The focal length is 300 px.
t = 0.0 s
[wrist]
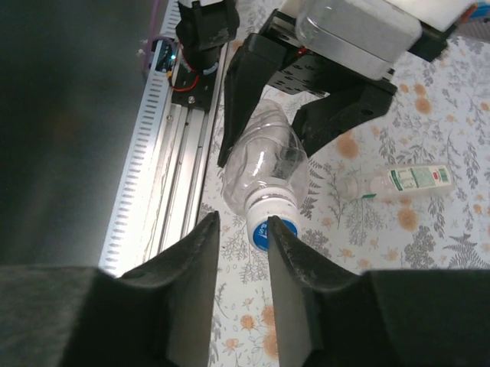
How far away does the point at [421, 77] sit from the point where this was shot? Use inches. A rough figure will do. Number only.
26
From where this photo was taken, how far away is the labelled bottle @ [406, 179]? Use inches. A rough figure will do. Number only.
20
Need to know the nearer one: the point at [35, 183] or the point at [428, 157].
point at [35, 183]
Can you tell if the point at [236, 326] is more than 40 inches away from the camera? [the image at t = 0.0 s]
nope
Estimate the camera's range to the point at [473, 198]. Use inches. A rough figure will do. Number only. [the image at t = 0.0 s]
24
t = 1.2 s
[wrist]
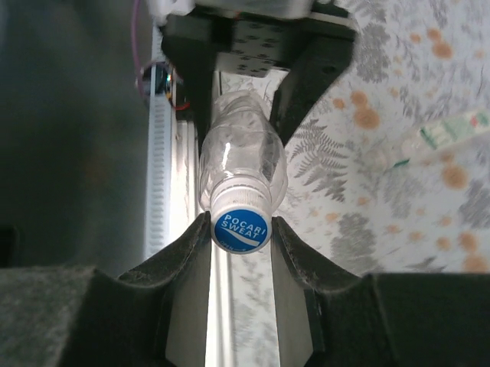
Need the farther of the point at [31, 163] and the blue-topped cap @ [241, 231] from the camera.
point at [31, 163]
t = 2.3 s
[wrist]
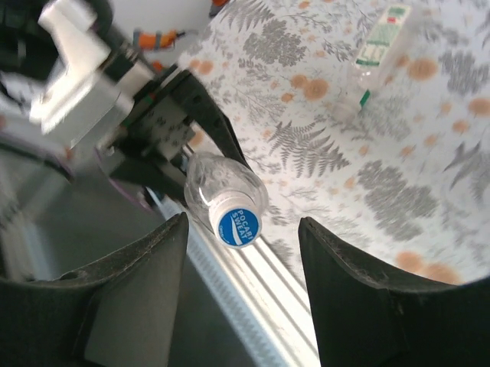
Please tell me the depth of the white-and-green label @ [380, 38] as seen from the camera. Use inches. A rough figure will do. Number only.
18
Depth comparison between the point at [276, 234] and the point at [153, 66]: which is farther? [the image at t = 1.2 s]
point at [153, 66]
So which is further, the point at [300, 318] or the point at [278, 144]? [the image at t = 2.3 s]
point at [278, 144]
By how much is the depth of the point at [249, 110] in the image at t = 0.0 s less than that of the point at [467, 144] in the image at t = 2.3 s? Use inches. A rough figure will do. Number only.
9
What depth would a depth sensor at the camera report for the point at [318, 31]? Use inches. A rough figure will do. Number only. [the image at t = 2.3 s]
23
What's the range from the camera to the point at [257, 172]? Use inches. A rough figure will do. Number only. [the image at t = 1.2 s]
6
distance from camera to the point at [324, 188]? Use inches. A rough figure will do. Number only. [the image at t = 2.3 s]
20
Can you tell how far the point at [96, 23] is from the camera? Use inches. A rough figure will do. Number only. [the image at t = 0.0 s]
22
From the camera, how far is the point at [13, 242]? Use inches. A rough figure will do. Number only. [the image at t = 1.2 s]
18
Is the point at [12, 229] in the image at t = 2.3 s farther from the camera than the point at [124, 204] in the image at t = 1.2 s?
yep
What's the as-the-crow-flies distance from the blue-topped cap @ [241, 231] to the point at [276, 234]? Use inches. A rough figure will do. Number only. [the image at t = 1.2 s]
1
